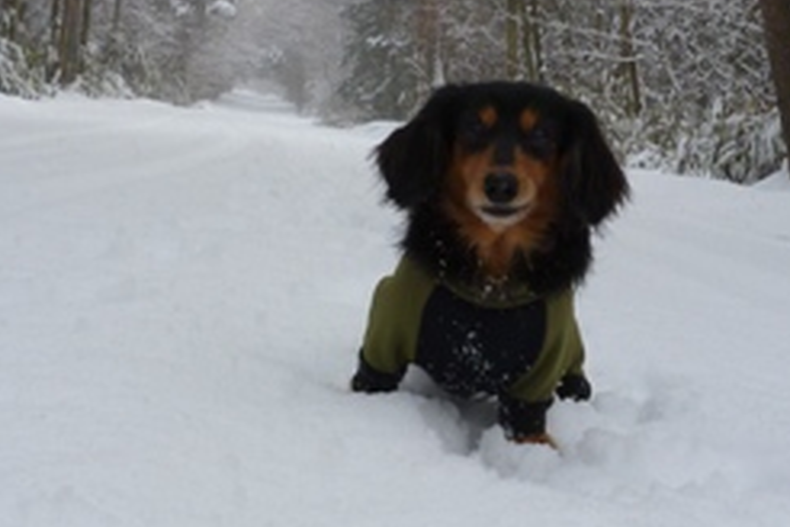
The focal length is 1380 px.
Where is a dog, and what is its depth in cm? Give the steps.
Pixel: (492, 249)
Endpoints: (470, 396), (515, 81)
Apparent size = sqrt((515 - 470)**2 + (396 - 81)**2) = 318 px
Actual size ~ 29.7 cm
Distance from the camera = focal length * actual size / apparent size = 1380 * 29.7 / 318 = 128.9 cm
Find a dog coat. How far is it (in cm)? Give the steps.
Pixel: (476, 345)
Endpoints: (370, 319), (579, 367)
Apparent size = sqrt((579 - 370)**2 + (367 - 319)**2) = 214 px
Actual size ~ 19.3 cm
Distance from the camera = focal length * actual size / apparent size = 1380 * 19.3 / 214 = 124.5 cm
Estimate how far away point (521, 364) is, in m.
1.230
